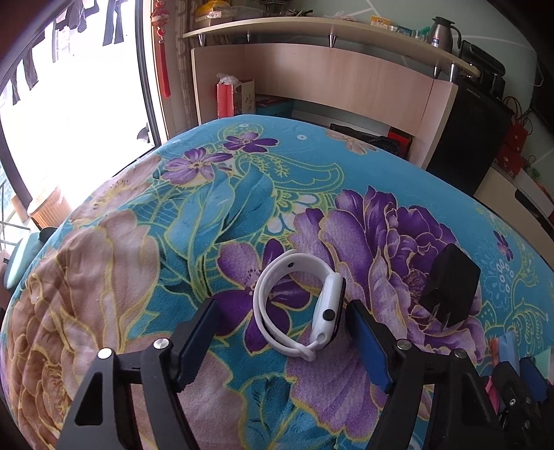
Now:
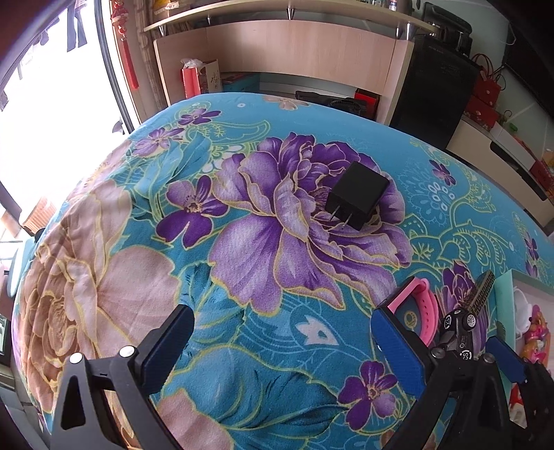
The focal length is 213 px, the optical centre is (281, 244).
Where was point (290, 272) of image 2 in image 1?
hidden
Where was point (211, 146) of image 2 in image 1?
[273, 190]
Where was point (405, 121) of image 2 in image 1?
[437, 165]
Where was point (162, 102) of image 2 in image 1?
[192, 116]
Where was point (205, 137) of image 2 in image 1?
[263, 174]
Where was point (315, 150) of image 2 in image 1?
[400, 216]
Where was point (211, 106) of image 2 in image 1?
[264, 131]
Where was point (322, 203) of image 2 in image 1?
[416, 293]
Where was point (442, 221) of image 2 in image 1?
[506, 305]
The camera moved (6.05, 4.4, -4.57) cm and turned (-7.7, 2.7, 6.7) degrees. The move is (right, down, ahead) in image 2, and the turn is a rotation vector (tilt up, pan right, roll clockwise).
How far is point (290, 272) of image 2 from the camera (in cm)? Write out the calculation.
Same point in image 1: hidden, so can't triangulate
Depth ≈ 15.1 cm
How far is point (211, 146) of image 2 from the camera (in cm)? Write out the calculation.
Same point in image 1: (273, 190)
Lens distortion: too large to triangulate
Depth ≈ 22.2 cm
